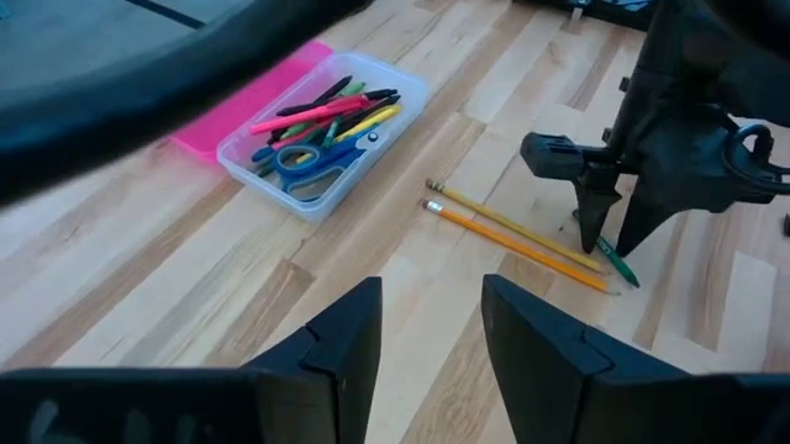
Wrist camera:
Were the wrist camera rolled upside down about its lens axis, would the yellow pencil @ (x=432, y=184) show up to the left or right of the orange pencil @ (x=569, y=270)?
=> right
After a vertical cut through the gripper's center, which piece, left or right, should I keep to hold on to the green marker @ (x=605, y=246)?
=> right
If the yellow pencil @ (x=432, y=184) were pulled directly toward the green marker @ (x=605, y=246), would it move to the left or right in the image?
=> right
If only the gripper can be moved, which way, right or left, should it go in the camera image to line up with the orange pencil @ (x=569, y=270)?
=> right
In standard image coordinates, where y grows downward, which of the orange pencil @ (x=569, y=270) or the yellow pencil @ (x=432, y=184) has the smaller y value?
=> the yellow pencil
